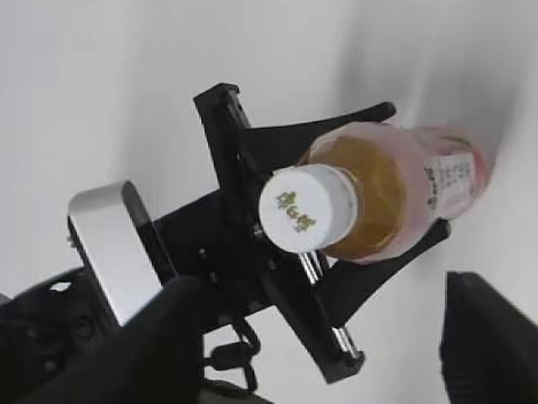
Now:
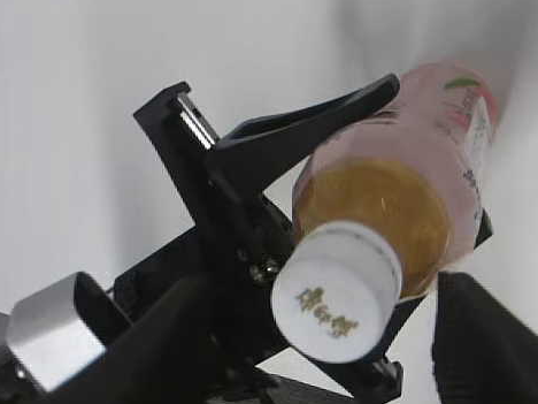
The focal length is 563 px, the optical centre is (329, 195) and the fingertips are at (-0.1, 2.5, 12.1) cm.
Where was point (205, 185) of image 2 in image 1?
[233, 159]
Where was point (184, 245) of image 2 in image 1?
[208, 204]
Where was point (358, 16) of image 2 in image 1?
[362, 66]
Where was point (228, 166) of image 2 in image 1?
[255, 144]
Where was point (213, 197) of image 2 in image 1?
[236, 170]
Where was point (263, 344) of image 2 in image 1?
[252, 295]
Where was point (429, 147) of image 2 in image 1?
[405, 146]
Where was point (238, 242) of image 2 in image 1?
[248, 207]
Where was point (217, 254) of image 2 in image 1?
[232, 214]
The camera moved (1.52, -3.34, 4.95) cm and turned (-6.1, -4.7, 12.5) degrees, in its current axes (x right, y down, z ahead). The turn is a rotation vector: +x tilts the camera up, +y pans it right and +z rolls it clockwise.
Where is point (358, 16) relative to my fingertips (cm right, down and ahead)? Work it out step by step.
Same point in image 1: (362, 66)
Lens distortion: small
With the camera's turn undone = (362, 66) rotated by (6.1, 4.7, -12.5) degrees = (374, -9)
Parallax in y = -9 − 16 = -25 px
Pixels from centre = -9 − 195 = -204 px
Depth = (focal length × move down − pixels from centre × move ahead) ÷ parallax = (563 × (-3.34) − (-204) × 4.95) ÷ (-25) = (-1880.42 − (-1009.8)) ÷ (-25) = -870.62 ÷ (-25) = 34.8 cm
Right of the camera = (x − centre x) × depth ÷ focal length = (358 − 329) × 34.8 ÷ 563 = 1.8 cm
Down from the camera = (y − centre y) × depth ÷ focal length = (16 − 195) × 34.8 ÷ 563 = -11.1 cm
From the fingertips = (right, down, depth) − fingertips = (1.8, -11.1, 34.8) − (-0.1, 2.5, 12.1) = (1.9, -13.6, 22.7) cm
Between the fingers? no
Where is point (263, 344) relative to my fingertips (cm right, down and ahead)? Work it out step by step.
Same point in image 1: (252, 295)
Lens distortion: small
With the camera's turn undone = (252, 295) rotated by (6.1, 4.7, -12.5) degrees = (316, 243)
Parallax in y = 243 − 344 = -101 px
Pixels from centre = 243 − 195 = 48 px
Depth = (focal length × move down − pixels from centre × move ahead) ÷ parallax = (563 × (-3.34) − 48 × 4.95) ÷ (-101) = (-1880.42 − 237.6) ÷ (-101) = -2118.02 ÷ (-101) = 21.0 cm
Right of the camera = (x − centre x) × depth ÷ focal length = (263 − 329) × 21.0 ÷ 563 = -2.5 cm
Down from the camera = (y − centre y) × depth ÷ focal length = (344 − 195) × 21.0 ÷ 563 = 5.6 cm
From the fingertips = (right, down, depth) − fingertips = (-2.5, 5.6, 21.0) − (-0.1, 2.5, 12.1) = (-2.4, 3.1, 8.9) cm
Between the fingers? no
